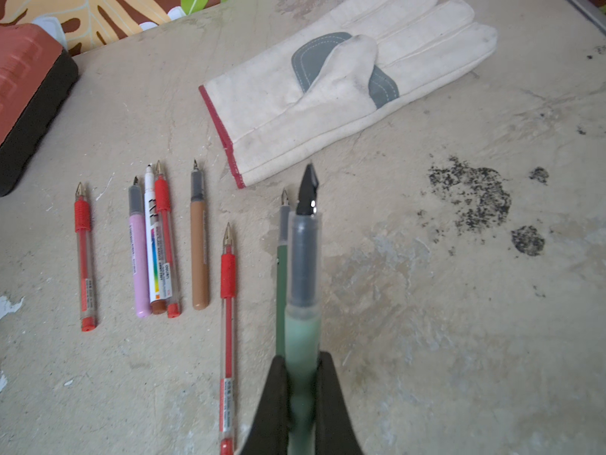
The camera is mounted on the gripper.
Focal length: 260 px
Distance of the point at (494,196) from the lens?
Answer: ~0.182 m.
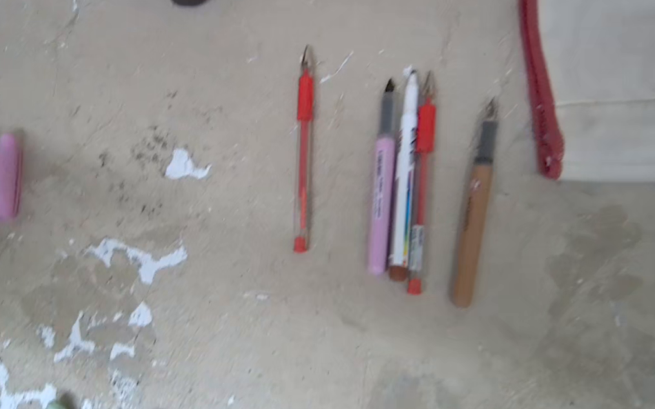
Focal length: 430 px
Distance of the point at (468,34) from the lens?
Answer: ~0.323 m.
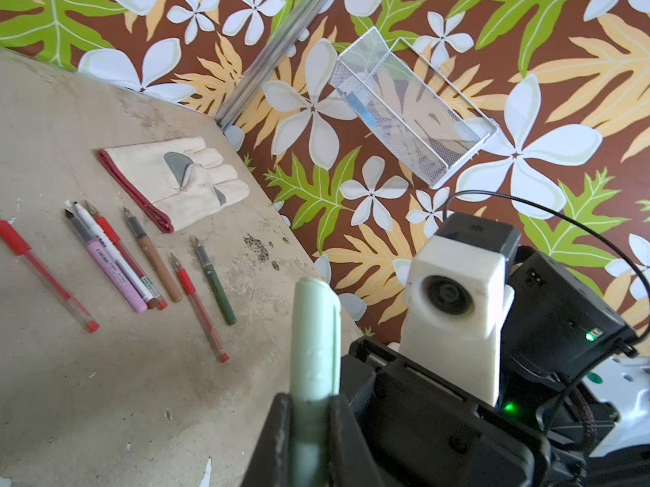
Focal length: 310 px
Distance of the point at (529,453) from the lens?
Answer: ~0.141 m.
